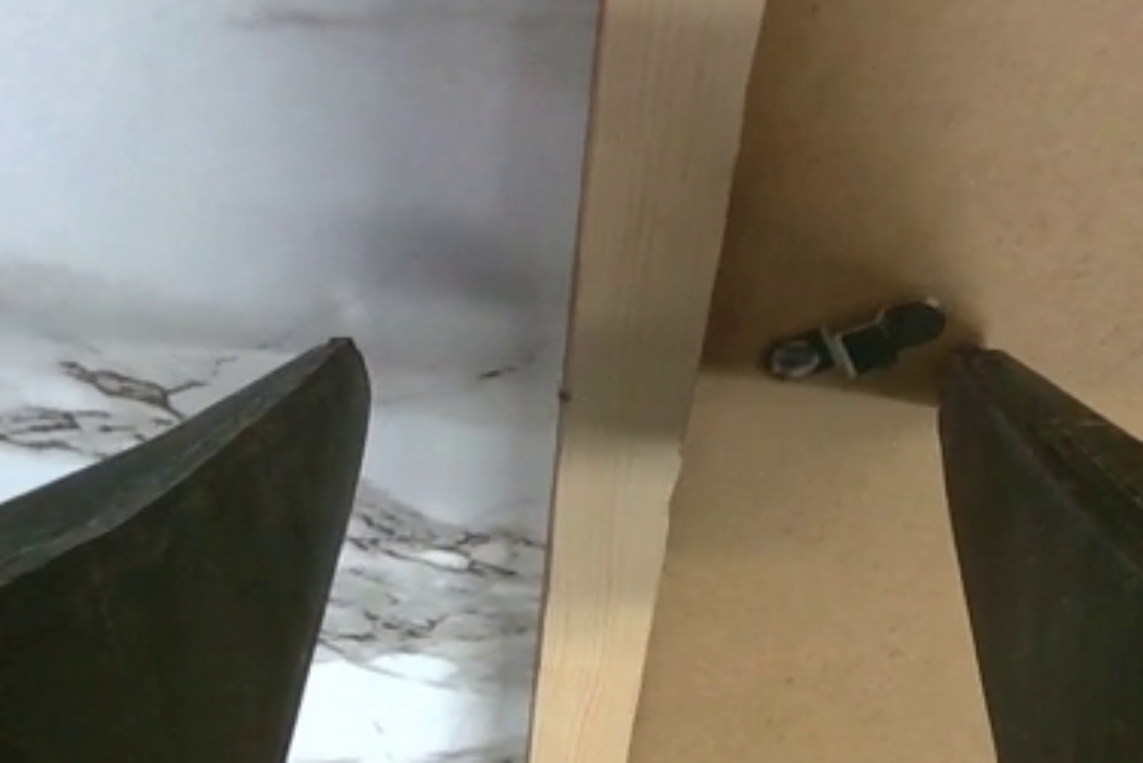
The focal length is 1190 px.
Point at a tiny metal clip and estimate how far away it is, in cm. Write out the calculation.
Pixel: (849, 345)
Edge pixels: (768, 373), (944, 322)
Span in pixels = √((944 - 768)² + (373 - 322)²) = 183 px
Real span ≈ 2.3 cm
Distance from the camera = focal length · real span / span in pixels = 1190 · 2.3 / 183 = 15.0 cm
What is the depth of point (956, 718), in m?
0.197
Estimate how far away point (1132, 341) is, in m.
0.156
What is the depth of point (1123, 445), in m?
0.107
